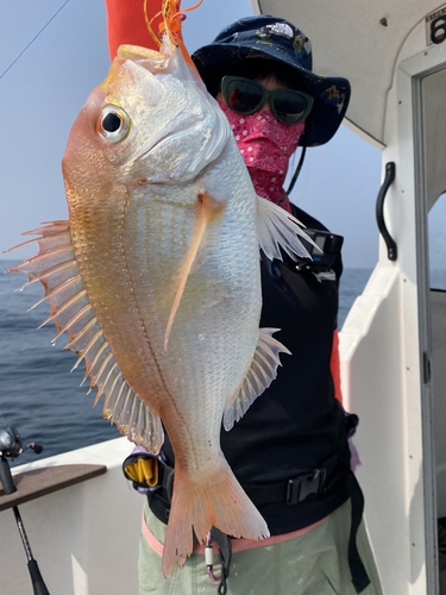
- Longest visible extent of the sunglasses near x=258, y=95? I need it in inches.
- 5.4 inches.
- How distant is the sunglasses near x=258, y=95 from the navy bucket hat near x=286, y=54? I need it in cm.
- 8.3 centimetres.
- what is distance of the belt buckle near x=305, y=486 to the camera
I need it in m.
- 1.034 metres.
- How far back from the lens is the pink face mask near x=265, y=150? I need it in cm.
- 101.5 centimetres.
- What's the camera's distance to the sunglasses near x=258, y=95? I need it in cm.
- 102.6 centimetres.
